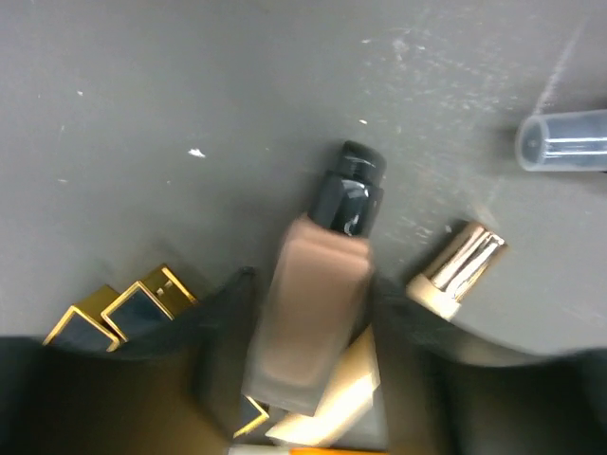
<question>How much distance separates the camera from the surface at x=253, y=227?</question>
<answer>15.5 centimeters</answer>
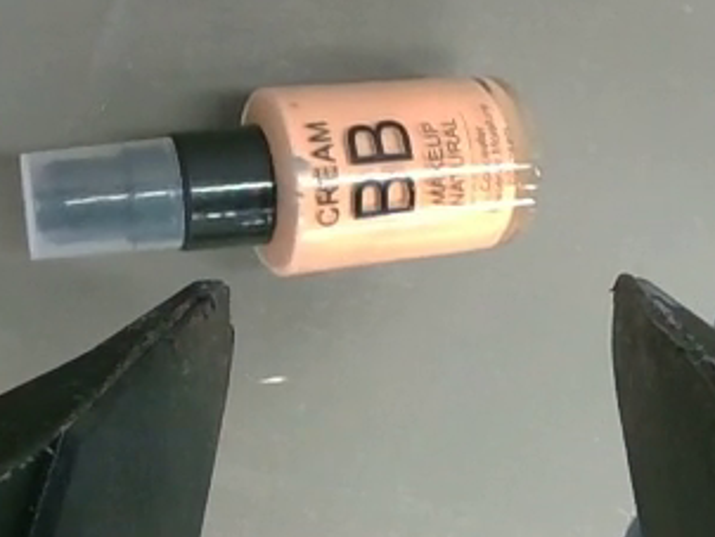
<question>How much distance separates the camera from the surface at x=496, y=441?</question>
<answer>24.3 centimeters</answer>
